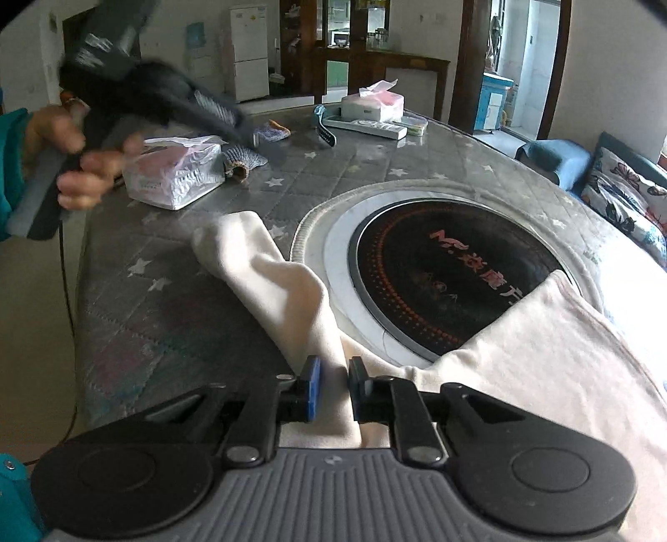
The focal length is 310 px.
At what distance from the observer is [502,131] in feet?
9.681

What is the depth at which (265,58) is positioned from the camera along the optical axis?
10.138ft

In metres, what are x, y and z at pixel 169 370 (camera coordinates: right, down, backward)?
(-0.108, 0.053, -0.175)

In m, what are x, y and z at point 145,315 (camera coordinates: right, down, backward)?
(-0.147, 0.021, -0.206)

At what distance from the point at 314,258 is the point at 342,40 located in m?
4.449

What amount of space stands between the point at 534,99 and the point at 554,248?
13.624 feet

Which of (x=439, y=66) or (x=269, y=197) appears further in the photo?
(x=439, y=66)

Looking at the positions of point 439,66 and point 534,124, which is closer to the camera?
point 439,66

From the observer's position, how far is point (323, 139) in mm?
445

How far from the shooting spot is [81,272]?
9.40 inches

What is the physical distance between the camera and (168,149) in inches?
11.15

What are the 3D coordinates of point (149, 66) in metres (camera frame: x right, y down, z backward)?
(-0.105, -0.125, -0.116)

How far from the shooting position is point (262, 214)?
0.983ft

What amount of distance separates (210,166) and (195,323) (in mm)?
207

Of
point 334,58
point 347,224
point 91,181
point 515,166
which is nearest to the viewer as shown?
point 91,181

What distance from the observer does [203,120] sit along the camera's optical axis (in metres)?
0.150

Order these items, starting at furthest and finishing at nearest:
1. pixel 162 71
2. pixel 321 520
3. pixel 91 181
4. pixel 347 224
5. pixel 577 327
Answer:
pixel 347 224 > pixel 577 327 > pixel 91 181 > pixel 162 71 > pixel 321 520

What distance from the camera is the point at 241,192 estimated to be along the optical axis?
33.3cm

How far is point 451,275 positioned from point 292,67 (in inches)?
173.94

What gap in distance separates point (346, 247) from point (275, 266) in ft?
0.337

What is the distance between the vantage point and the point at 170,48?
2.565m

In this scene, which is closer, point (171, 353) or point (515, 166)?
point (171, 353)

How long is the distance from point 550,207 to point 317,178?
0.328m
